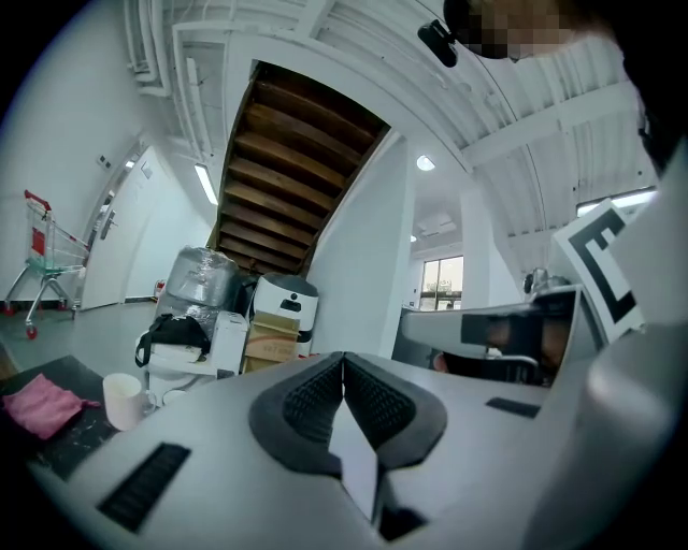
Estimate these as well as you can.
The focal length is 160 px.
distance camera to the surface at (450, 284) (feet): 20.1
distant one of the surface at (260, 218), the surface at (247, 316): surface at (260, 218)
Distance (the surface at (260, 218), the surface at (247, 316)) (feet): 3.9
the surface at (325, 247) distance to camera (feet): 6.8
